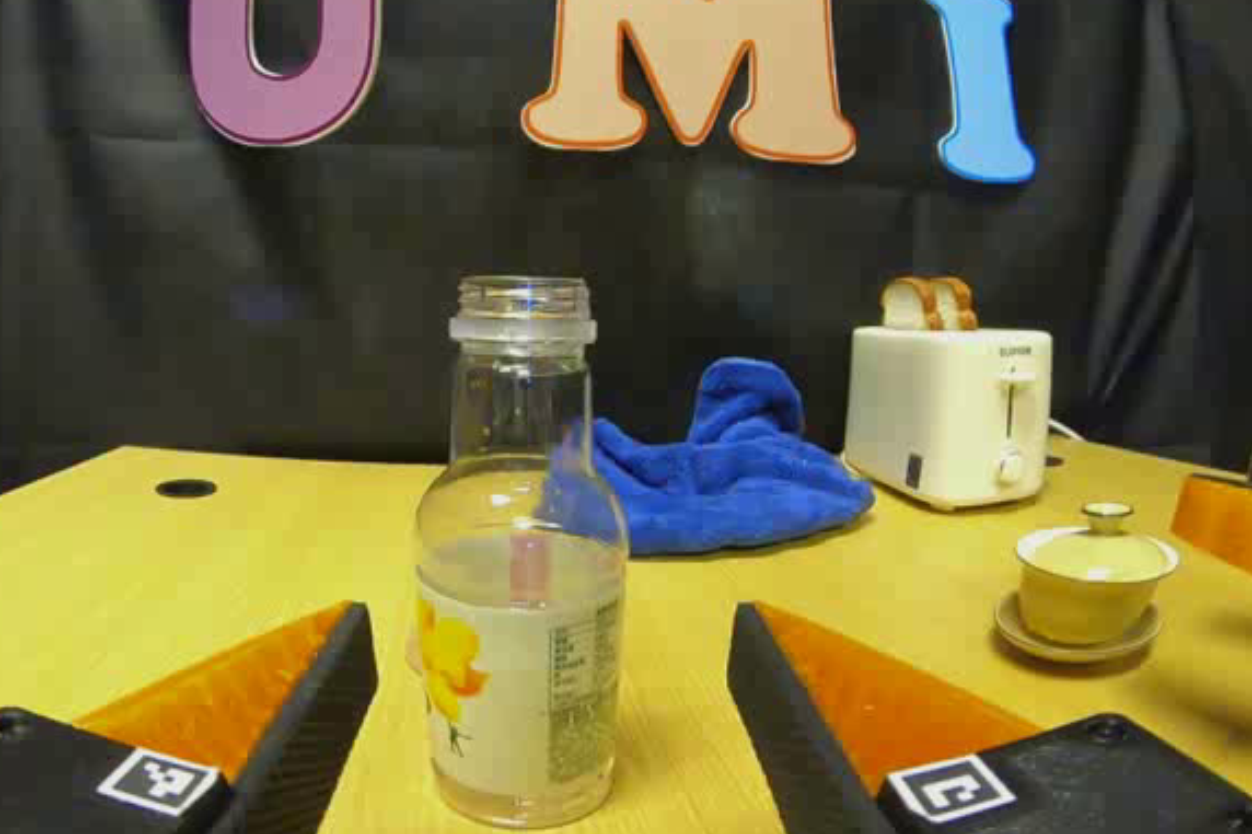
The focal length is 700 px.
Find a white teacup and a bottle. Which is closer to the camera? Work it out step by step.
White teacup: at (1093, 568), depth ~ 22.0 cm
Bottle: at (519, 513), depth ~ 16.3 cm
Compare the depths: 16.3 < 22.0
Closer to the camera: bottle
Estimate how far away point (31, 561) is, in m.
0.33
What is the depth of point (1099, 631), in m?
0.20
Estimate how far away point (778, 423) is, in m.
0.66
